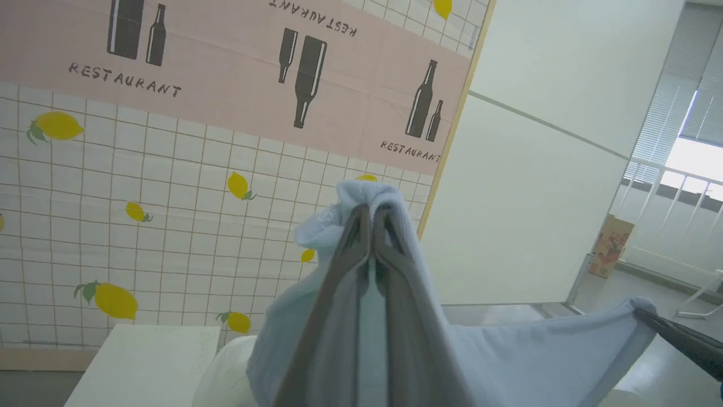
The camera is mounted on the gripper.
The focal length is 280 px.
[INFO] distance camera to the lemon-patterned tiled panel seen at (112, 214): 521 mm.
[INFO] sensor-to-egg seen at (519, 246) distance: Egg not found.
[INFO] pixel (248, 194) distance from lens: 591 mm.
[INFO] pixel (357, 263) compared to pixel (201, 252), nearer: Pixel (357, 263).
